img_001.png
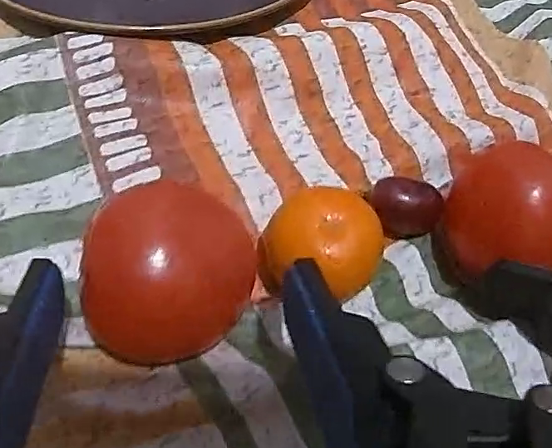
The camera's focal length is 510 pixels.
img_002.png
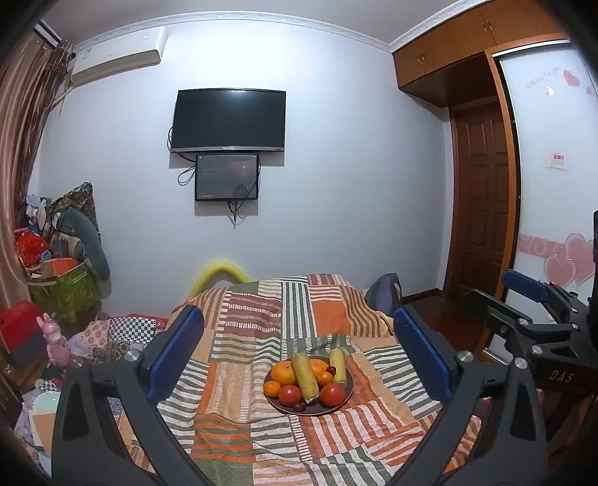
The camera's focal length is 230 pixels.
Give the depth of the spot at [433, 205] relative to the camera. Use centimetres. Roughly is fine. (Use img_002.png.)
195
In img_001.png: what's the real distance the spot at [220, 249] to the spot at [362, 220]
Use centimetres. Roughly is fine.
5
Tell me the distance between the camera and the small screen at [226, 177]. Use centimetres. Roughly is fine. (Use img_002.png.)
130
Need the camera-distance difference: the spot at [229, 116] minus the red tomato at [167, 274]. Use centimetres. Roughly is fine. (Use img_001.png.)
7
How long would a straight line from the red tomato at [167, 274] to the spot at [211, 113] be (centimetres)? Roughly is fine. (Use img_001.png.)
8
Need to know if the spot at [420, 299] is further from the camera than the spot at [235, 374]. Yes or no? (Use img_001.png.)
yes
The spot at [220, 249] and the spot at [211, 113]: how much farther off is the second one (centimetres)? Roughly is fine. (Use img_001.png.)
6
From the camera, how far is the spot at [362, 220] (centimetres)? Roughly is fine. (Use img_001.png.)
14
